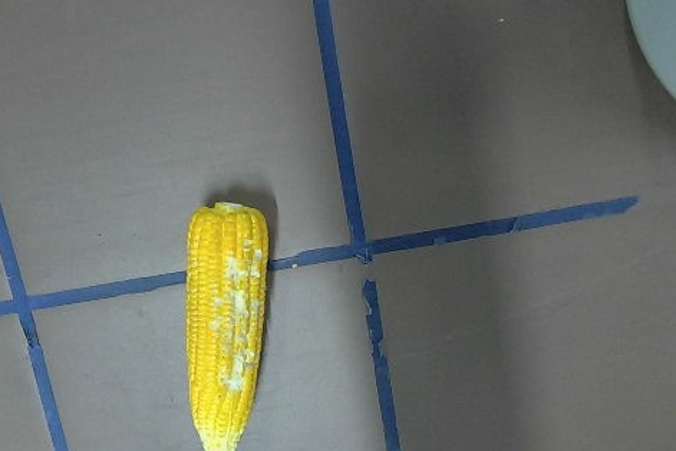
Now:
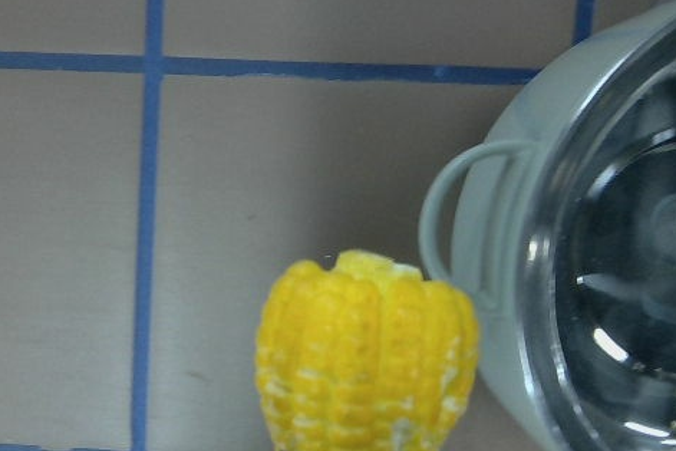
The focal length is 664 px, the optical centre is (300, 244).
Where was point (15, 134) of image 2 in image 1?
out of view
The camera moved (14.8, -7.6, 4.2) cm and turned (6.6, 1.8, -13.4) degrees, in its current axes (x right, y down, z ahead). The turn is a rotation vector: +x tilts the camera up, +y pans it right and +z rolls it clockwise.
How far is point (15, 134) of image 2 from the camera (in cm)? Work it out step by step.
In image 1: out of view, so can't triangulate
Depth by eye ≈ 38.3 cm
